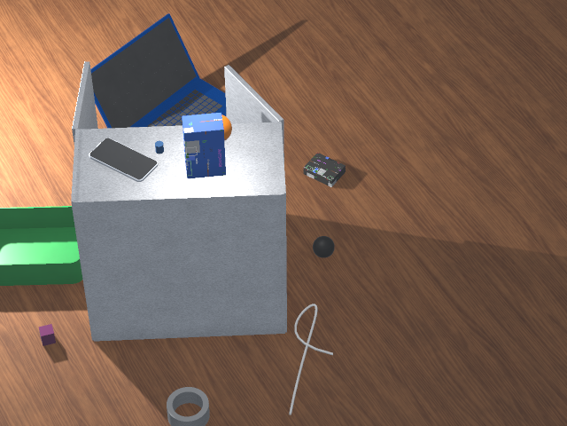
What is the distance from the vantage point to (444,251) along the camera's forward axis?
4.376 meters

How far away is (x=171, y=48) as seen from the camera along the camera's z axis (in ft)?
15.626

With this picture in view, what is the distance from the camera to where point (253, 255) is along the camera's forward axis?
12.972 ft

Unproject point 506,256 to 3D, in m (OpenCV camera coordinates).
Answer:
(0.606, 0.117, 4.363)

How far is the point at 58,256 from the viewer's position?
4.368m

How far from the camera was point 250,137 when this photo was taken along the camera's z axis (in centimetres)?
393.2

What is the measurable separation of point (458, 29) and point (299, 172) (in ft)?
2.609

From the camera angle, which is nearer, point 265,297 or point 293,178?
point 265,297

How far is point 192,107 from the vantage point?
15.583ft

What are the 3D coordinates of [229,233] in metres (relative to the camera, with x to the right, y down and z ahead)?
(-0.132, 0.051, 3.892)

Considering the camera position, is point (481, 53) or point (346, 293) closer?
point (346, 293)

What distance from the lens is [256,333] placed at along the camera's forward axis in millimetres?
4180

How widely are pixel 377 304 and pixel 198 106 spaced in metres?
0.901

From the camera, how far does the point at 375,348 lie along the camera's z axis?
4.151 m

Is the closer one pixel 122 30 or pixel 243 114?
pixel 243 114

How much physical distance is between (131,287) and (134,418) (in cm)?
32.7

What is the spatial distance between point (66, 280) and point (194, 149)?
0.723 metres

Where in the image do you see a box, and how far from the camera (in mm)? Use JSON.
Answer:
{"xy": [204, 145], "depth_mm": 3760}
